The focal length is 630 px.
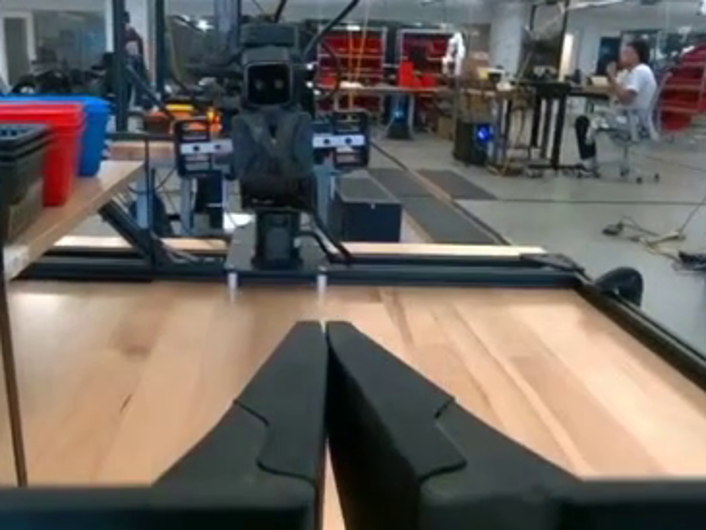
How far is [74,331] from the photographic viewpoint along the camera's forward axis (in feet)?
1.85

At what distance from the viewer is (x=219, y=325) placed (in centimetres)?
60.9

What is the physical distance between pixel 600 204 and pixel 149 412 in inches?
175.72

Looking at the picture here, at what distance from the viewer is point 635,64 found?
4.60 m

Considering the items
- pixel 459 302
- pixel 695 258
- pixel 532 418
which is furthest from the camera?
pixel 695 258

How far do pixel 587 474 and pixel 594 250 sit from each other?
10.847ft

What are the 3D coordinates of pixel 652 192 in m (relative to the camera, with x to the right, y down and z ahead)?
(2.063, -0.510, 4.615)

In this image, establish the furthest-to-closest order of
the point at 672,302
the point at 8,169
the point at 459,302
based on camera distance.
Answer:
the point at 672,302 → the point at 459,302 → the point at 8,169

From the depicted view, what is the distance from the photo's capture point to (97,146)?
598 millimetres

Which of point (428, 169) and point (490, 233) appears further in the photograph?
point (428, 169)

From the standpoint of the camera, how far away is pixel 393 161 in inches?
190.24

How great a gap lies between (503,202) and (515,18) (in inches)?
55.15

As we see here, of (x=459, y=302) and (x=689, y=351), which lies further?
(x=459, y=302)

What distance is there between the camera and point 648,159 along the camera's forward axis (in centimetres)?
495.5

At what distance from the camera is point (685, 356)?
0.60 m

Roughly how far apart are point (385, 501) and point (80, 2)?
4475 millimetres

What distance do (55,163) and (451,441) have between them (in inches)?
18.44

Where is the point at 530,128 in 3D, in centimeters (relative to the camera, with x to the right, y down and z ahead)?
(132.5, -103.6, 490.0)

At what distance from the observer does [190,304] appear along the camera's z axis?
653 mm

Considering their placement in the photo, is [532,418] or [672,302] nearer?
[532,418]

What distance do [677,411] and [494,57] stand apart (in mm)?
4603

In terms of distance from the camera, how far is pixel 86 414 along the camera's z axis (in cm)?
42.9

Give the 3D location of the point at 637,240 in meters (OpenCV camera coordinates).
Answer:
(1.614, -0.143, 3.813)
